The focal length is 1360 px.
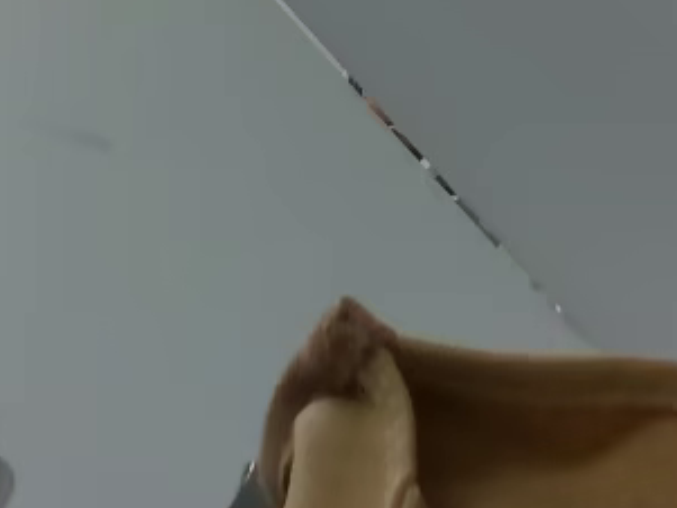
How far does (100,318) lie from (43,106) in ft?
0.464

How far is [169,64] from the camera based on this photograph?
0.892m

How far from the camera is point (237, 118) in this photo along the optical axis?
0.899 meters

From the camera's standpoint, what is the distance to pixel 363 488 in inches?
7.43

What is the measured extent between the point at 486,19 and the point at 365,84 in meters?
0.164

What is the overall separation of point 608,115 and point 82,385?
35.8cm

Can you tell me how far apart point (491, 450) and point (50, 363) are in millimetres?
670

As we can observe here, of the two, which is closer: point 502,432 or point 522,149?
point 502,432

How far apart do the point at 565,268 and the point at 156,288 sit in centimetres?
26.5

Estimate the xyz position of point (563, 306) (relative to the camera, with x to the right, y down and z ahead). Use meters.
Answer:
(0.151, 0.035, 0.932)

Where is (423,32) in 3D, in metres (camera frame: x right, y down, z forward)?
(0.051, -0.133, 0.818)

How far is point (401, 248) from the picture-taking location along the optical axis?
918 mm

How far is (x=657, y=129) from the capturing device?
2.370ft

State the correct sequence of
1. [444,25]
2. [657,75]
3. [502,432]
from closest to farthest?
[502,432] → [657,75] → [444,25]

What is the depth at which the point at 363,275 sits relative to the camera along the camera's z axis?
2.979ft

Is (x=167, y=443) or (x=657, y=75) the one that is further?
(x=167, y=443)

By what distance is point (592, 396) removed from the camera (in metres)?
0.204

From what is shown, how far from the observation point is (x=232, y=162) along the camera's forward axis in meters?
0.895

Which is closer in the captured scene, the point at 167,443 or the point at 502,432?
the point at 502,432

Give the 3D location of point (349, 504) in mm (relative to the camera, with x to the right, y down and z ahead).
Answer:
(1, 34, 188)

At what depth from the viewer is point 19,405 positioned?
834 millimetres

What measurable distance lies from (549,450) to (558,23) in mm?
543

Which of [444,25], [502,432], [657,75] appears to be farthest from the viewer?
[444,25]
